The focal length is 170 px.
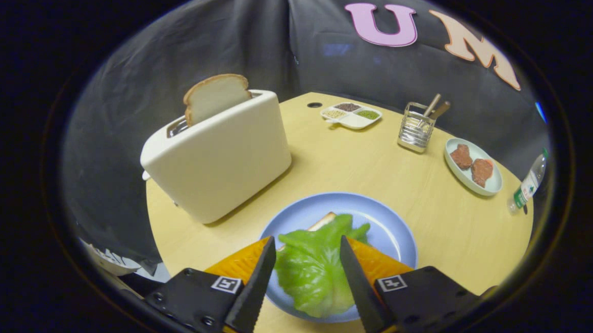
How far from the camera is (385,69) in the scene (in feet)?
1.517

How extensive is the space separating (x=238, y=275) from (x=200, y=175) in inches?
6.14

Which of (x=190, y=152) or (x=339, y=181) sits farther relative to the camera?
(x=339, y=181)

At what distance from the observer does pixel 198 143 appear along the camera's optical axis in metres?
0.166

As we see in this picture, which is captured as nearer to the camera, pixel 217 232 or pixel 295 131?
pixel 217 232

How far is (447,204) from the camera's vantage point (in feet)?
0.661

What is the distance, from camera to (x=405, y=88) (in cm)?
46.0

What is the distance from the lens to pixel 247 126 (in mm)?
202

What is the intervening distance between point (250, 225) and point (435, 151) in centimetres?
45.3

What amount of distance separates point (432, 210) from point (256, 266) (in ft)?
0.932

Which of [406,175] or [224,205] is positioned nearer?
[224,205]

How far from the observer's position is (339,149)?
36.1cm

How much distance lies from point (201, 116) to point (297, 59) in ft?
2.445

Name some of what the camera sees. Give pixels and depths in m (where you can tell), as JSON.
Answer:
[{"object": "wire utensil holder", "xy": [416, 128]}, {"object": "blue plate", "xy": [389, 226], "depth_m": 0.190}, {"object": "cream toaster", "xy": [221, 164], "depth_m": 0.203}, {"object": "leafy greens", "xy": [313, 271], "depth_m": 0.123}, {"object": "bread", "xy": [322, 221]}, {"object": "wooden counter", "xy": [338, 164], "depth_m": 0.325}]

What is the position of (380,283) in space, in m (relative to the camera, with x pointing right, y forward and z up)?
(0.040, 0.054, -0.066)

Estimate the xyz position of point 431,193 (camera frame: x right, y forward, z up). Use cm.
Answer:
(24.7, 23.0, -5.4)

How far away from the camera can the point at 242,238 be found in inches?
9.07

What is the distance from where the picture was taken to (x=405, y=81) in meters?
0.440
